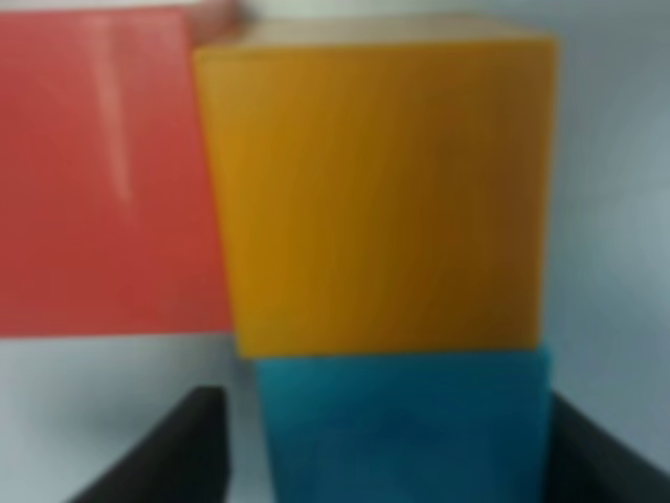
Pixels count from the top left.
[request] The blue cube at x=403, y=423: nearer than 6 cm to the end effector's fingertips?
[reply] Yes
